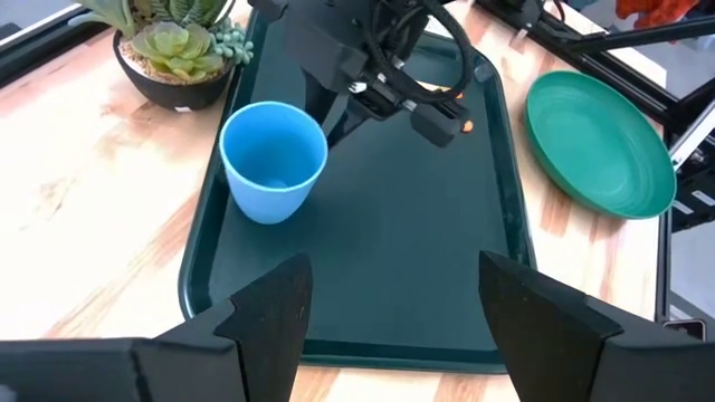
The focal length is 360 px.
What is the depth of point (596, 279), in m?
0.455
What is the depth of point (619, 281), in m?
0.466
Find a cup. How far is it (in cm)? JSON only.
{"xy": [274, 163], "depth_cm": 33.7}
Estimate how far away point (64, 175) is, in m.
0.318
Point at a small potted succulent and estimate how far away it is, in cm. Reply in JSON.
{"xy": [173, 46], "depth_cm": 32.0}
